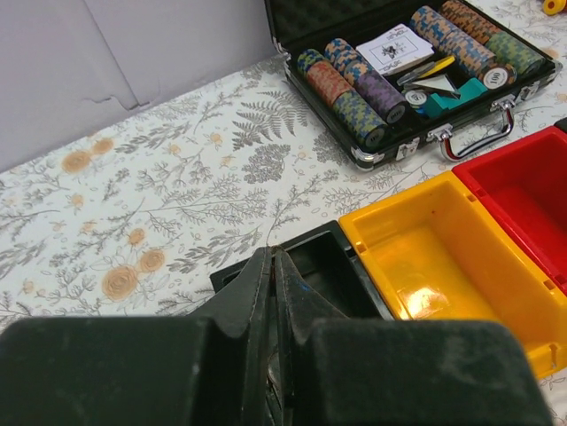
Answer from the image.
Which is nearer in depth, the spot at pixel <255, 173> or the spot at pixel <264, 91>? the spot at pixel <255, 173>
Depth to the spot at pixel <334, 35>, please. approx. 49.7 cm
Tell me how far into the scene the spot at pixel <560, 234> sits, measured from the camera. approx. 35.9 cm
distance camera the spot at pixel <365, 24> approx. 50.8 cm
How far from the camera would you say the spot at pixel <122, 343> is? approx. 3.2 cm
